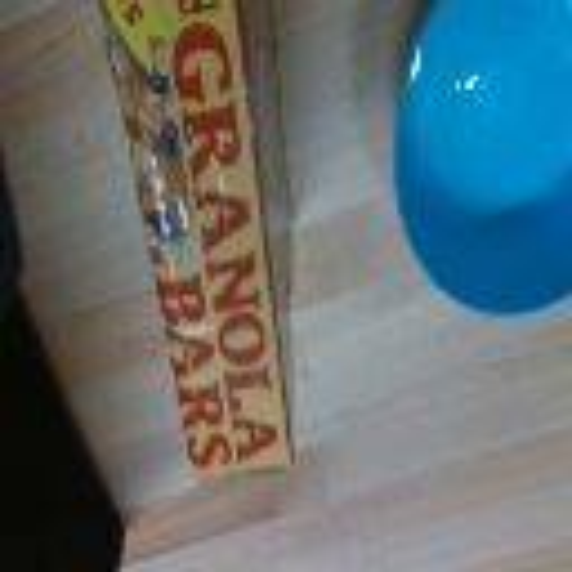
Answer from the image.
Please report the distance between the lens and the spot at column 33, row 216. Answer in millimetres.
That's 290 mm.
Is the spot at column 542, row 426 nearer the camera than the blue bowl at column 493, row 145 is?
No.
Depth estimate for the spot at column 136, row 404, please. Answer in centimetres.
The spot at column 136, row 404 sits about 33.6 cm away.
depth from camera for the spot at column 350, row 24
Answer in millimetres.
The spot at column 350, row 24 sits about 261 mm away.
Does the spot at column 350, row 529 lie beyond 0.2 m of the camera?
Yes.
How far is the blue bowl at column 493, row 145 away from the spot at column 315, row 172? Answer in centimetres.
It's about 9.2 cm.
